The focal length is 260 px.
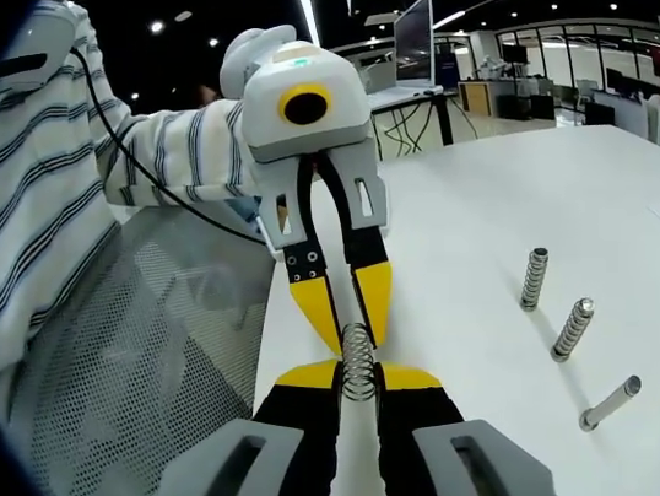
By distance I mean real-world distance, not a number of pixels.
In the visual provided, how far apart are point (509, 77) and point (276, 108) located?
18.008ft

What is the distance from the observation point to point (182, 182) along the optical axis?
25.5 centimetres

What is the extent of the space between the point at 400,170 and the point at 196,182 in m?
0.395

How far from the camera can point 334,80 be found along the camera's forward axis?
11.0 cm

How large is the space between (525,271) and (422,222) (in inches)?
6.04

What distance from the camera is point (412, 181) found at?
441mm

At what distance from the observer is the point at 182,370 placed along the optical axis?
193 millimetres

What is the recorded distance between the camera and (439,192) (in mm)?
378

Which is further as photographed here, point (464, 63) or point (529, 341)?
point (464, 63)

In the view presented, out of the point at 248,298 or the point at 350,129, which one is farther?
the point at 248,298

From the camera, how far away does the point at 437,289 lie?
22.6cm

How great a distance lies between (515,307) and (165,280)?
1.117 ft

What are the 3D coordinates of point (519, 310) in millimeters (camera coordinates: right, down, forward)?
(157, 52, 170)

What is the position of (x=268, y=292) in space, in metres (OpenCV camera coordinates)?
(-0.082, 0.059, 0.334)

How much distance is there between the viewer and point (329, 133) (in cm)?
14.6

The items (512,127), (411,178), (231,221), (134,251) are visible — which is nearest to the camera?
(134,251)

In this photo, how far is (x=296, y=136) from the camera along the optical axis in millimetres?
143

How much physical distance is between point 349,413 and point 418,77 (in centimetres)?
68.3

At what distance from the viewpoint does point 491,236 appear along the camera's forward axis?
0.256 meters

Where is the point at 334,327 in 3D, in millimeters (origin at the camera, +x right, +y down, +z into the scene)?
(2, 44, 139)

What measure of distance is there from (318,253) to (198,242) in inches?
8.44

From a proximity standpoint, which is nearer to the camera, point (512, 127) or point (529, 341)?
point (529, 341)

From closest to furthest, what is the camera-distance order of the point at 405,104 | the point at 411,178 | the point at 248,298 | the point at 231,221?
1. the point at 248,298
2. the point at 231,221
3. the point at 411,178
4. the point at 405,104
